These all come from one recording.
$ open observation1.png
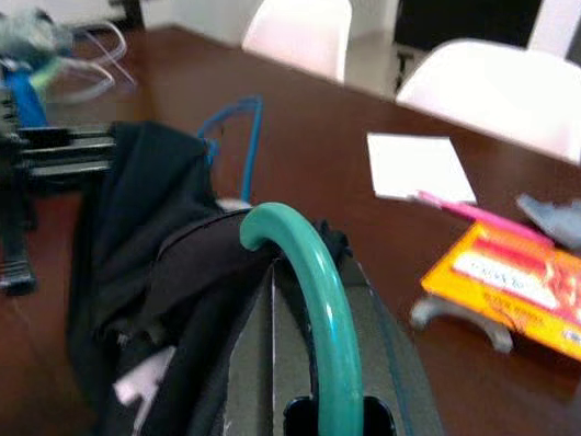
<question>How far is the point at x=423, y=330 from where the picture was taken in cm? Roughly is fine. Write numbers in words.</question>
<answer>thirty-three centimetres</answer>
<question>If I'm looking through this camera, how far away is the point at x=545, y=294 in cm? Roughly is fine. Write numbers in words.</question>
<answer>thirty-four centimetres</answer>
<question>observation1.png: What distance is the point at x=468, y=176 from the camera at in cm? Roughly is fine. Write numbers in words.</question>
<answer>fifty-two centimetres</answer>
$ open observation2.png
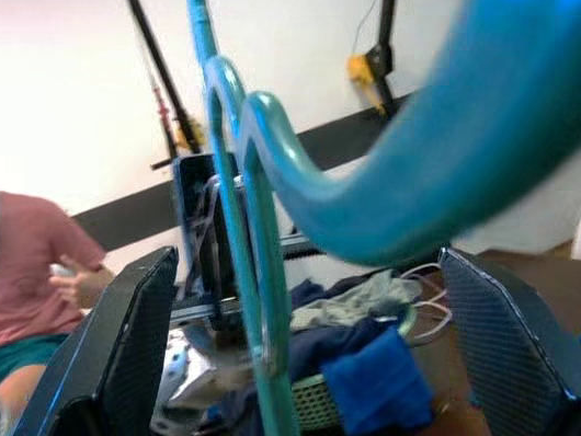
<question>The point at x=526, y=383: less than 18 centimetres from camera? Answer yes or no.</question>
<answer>yes</answer>
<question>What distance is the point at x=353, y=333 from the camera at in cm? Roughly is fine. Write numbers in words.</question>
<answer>fifty-six centimetres</answer>
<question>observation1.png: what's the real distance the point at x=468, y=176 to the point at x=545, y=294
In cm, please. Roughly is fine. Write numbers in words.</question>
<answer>twenty-one centimetres</answer>
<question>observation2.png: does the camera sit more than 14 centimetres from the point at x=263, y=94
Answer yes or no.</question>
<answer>no</answer>
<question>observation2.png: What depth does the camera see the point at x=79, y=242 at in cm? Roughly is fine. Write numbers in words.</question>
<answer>one hundred sixteen centimetres</answer>
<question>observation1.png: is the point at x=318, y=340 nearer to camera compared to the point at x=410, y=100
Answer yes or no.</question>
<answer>yes</answer>
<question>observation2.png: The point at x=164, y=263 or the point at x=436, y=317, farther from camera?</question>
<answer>the point at x=436, y=317</answer>
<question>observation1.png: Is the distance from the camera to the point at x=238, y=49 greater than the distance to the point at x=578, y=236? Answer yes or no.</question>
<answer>yes</answer>
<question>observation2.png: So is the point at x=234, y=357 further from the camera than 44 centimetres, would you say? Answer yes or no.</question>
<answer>no</answer>
